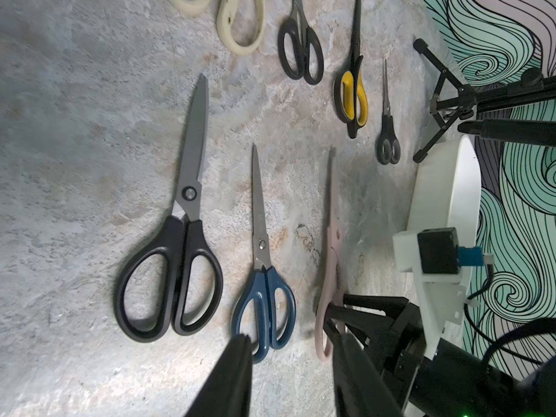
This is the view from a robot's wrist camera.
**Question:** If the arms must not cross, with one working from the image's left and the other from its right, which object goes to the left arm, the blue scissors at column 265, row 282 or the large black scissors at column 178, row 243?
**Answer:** The large black scissors

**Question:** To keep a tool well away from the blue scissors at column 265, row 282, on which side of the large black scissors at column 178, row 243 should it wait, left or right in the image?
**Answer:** Left

